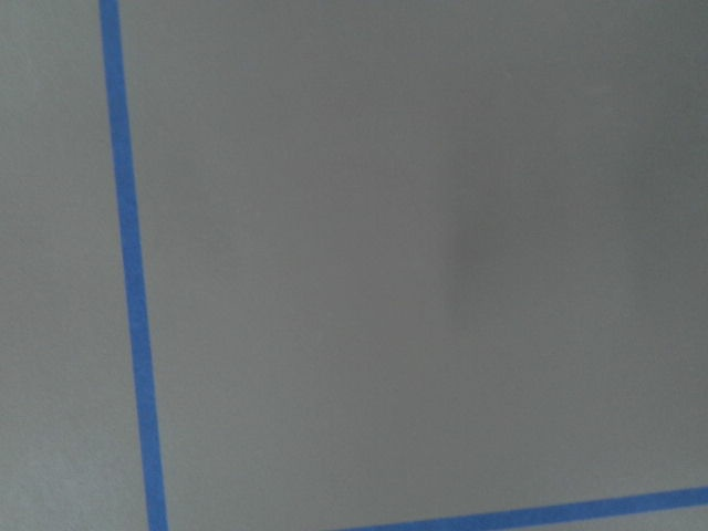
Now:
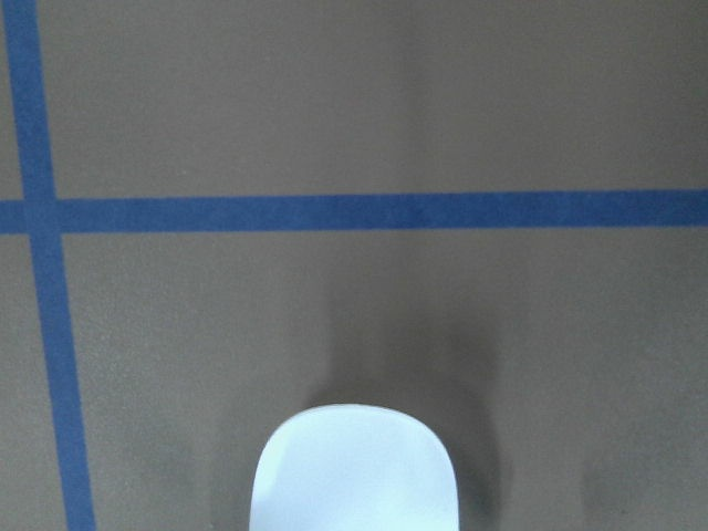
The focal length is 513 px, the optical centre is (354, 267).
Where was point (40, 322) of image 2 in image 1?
out of view
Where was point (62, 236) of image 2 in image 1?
out of view
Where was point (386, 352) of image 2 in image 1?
out of view
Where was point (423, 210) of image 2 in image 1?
out of view
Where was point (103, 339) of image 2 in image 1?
out of view
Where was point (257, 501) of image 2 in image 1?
out of view
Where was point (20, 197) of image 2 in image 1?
out of view
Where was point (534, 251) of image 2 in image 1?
out of view
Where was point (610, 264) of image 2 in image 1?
out of view
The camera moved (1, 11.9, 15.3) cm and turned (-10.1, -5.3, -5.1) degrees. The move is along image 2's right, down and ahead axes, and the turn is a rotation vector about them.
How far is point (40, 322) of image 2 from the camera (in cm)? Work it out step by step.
Match in image 1: out of view, so can't triangulate
Depth by eye ≈ 16.6 cm
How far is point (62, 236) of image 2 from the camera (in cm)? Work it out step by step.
Match in image 1: out of view, so can't triangulate
Depth by eye ≈ 16.0 cm
